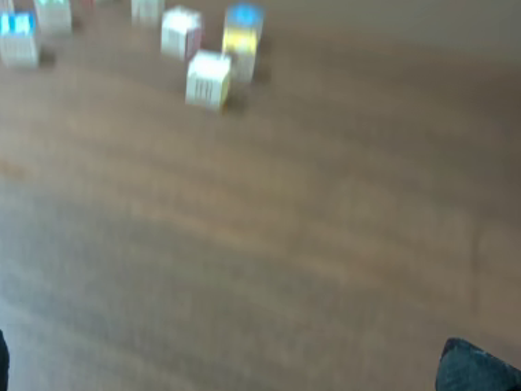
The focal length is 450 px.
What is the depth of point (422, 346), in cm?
22.9
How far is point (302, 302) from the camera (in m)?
0.241
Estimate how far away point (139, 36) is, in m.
0.458
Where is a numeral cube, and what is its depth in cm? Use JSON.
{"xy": [183, 19], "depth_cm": 42.7}
